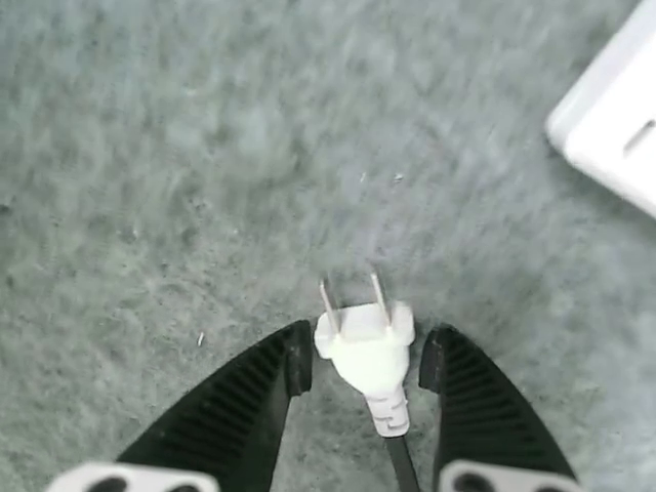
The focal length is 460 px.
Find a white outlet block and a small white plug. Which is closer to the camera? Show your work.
White outlet block: at (602, 127), depth ≈ 8.1 cm
Small white plug: at (365, 338), depth ≈ 11.4 cm
Depths: 8.1 < 11.4
Closer to the camera: white outlet block
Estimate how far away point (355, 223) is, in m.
0.115
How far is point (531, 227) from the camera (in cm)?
11.0
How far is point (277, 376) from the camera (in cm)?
10.5
